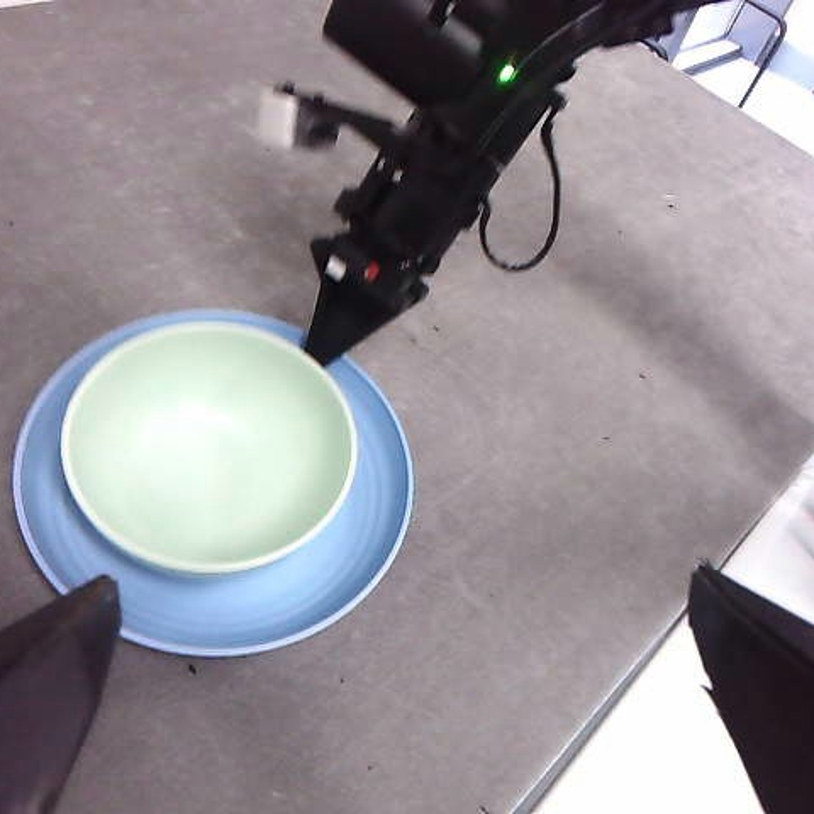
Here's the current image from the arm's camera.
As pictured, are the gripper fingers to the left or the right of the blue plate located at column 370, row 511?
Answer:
right
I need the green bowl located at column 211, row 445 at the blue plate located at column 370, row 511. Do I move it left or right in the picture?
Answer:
right
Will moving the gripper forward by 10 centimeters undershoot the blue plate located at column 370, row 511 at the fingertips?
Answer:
yes
